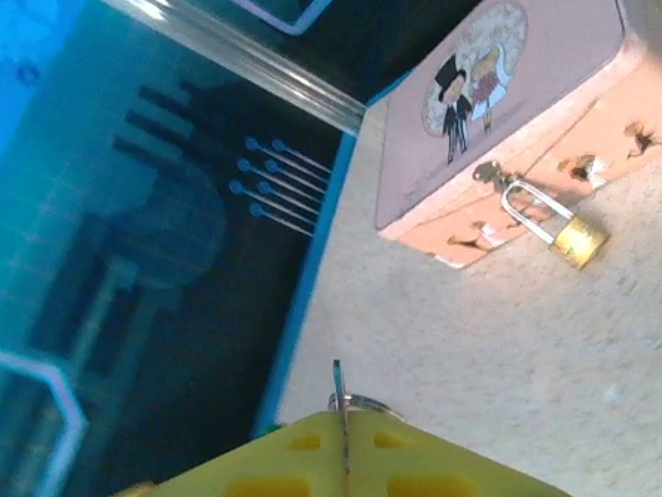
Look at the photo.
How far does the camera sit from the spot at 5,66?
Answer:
Looks like 71.2 centimetres.
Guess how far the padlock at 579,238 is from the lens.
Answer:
Roughly 38.0 centimetres.
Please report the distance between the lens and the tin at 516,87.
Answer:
It's about 38.8 centimetres away.
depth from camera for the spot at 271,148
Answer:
The depth is 87.0 centimetres.
